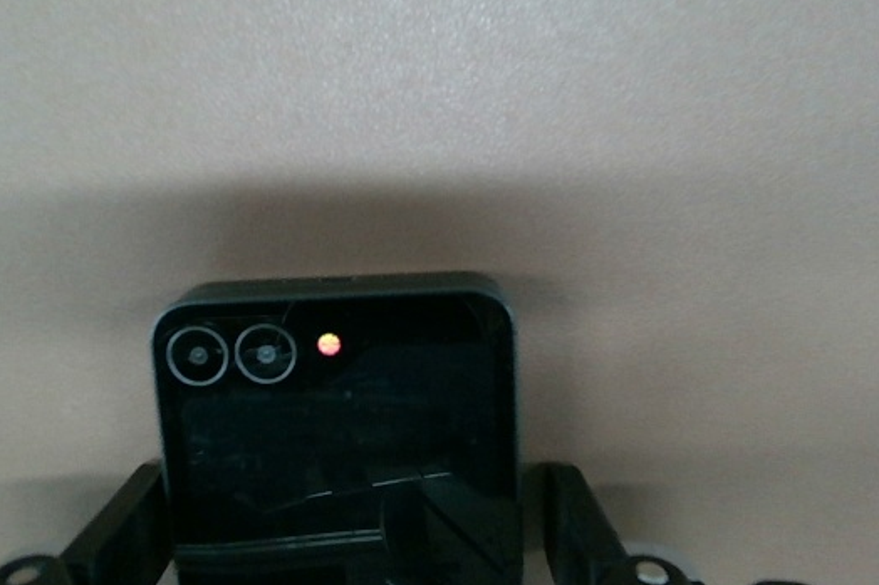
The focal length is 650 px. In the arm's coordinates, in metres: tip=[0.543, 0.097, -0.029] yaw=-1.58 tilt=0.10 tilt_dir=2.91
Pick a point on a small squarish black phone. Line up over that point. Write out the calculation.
Small squarish black phone: pixel (338, 455)
Going straight down, the gripper lands at: (360, 482)
Gap right in the image ≈ -0.001 m
Gap up in the image ≈ 0.026 m
Image right, in the arm's axes = (cos(yaw), sin(yaw)) = (cos(-1.58), sin(-1.58)) = (-0.009, -1.000)
Image up, in the arm's axes = (-sin(yaw), cos(yaw)) = (1.000, -0.009)
Move = gap right * image right + gap up * image up = -0.001 * (-0.009, -1.000) + 0.026 * (1.000, -0.009) = (0.026, 0.001) m
New position = tip + move = (0.543, 0.097) + (0.026, 0.001) = (0.569, 0.098) m
Distance to move = sqrt(0.026^2 + 0.001^2) = 0.026 m
Lined up before the move (within 0.02 m)? 0.026 >= 0.02, so no
